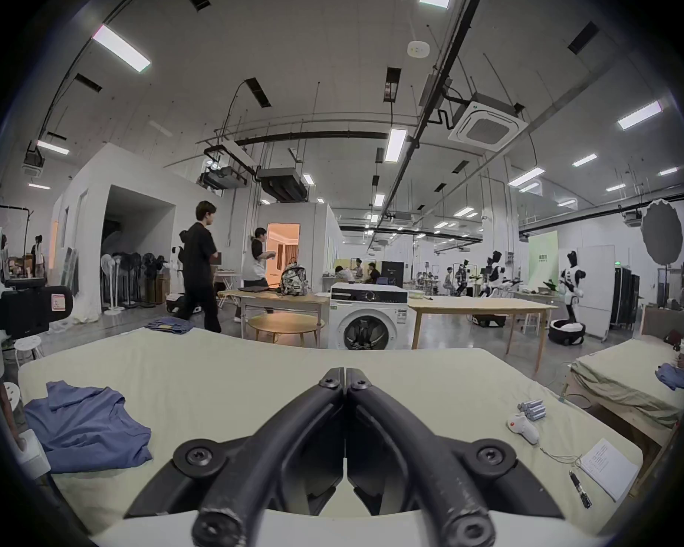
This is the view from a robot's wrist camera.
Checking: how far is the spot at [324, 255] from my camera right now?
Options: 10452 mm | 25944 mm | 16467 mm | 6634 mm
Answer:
6634 mm
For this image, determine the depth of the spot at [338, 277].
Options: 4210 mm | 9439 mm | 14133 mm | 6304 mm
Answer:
6304 mm
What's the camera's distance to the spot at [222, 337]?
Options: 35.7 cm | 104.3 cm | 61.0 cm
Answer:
104.3 cm
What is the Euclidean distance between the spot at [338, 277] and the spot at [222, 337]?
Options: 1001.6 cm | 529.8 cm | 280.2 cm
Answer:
529.8 cm
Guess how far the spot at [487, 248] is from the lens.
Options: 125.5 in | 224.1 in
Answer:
224.1 in
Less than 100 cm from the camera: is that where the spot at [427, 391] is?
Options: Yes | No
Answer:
Yes
